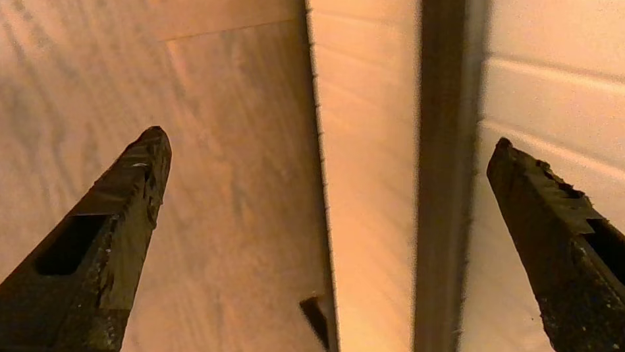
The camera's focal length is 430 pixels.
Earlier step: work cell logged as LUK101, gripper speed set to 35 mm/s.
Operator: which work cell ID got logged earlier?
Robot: The logged work cell ID was LUK101.
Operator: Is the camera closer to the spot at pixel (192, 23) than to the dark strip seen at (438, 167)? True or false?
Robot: False.
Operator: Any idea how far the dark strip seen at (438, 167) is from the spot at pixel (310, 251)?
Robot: Around 35 centimetres.
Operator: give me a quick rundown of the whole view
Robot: Two dark, worn-looking gripper fingers reach in from the left and right edges. Between them is a brown wood-look surface on the left, then a pale band, a dark brown strip and a pale grooved panel on the right. The image is a bit blurry and warm toned.
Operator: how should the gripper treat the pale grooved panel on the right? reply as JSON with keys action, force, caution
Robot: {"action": "approach slowly and touch lightly if contact is needed", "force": "low", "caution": "avoid scraping the surface with the fingertips"}
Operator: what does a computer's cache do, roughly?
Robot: It keeps recently or often used data in fast storage so it can be fetched again quickly.
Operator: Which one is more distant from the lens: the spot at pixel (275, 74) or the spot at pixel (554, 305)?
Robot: The spot at pixel (275, 74).
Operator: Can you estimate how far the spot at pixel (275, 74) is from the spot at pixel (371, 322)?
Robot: Around 23 centimetres.
